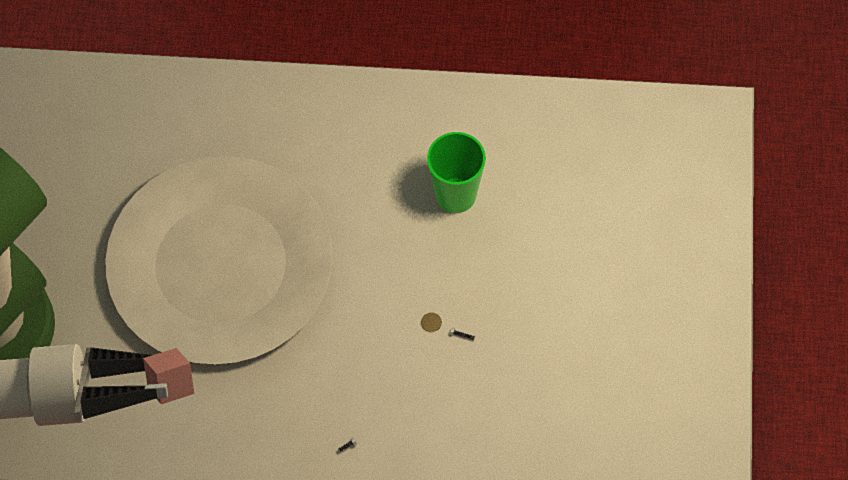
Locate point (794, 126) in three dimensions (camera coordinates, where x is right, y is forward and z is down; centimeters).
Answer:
(58.8, 334.2, -18.0)

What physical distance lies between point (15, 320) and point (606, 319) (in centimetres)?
65.8

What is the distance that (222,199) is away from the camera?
243.5 cm

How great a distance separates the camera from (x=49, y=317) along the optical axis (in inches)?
92.48

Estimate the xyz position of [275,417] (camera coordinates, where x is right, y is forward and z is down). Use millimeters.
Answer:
(-164, 2330, 197)

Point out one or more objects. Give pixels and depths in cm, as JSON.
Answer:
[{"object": "coin", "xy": [431, 322], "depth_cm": 237.2}, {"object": "plate", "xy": [219, 259], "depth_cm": 240.6}]

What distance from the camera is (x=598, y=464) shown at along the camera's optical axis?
230.2 centimetres

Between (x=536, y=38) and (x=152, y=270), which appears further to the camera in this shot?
(x=536, y=38)

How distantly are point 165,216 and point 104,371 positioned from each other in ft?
1.52

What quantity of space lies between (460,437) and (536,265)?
224 mm

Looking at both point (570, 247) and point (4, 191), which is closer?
point (4, 191)

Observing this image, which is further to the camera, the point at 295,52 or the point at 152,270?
the point at 295,52

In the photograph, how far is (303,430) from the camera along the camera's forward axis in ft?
7.62

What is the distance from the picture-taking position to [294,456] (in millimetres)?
2311

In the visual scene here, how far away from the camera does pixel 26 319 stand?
2345 millimetres

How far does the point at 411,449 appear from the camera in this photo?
2.31 meters

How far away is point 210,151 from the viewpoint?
97.15 inches

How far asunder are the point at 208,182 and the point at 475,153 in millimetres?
315
